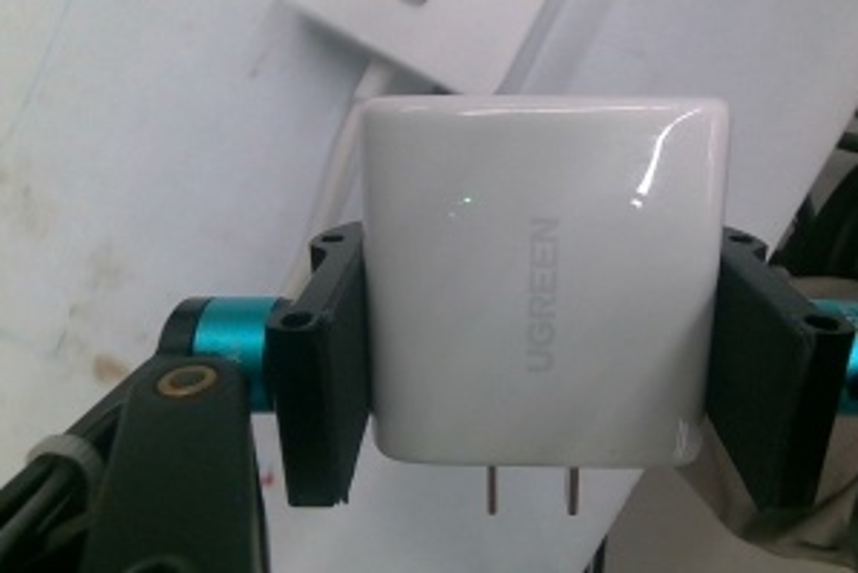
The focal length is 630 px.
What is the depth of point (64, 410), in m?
0.260
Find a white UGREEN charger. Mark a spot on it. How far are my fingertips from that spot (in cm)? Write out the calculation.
Where the fingertips would meet: at (532, 297), depth: about 11.2 cm
White UGREEN charger: at (545, 197), depth: about 9.0 cm
Forward = object depth - fingertip depth = 9.0 - 11.2 = -2.2 cm
Right of the fingertips: about 0.0 cm
Down from the fingertips: about -1.6 cm
Straight-line distance = sqrt(forward^2 + right^2 + down^2) = sqrt((-2.2)^2 + 0.0^2 + (-1.6)^2) = 2.7 cm
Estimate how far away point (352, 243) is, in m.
0.102
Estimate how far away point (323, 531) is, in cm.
26.7
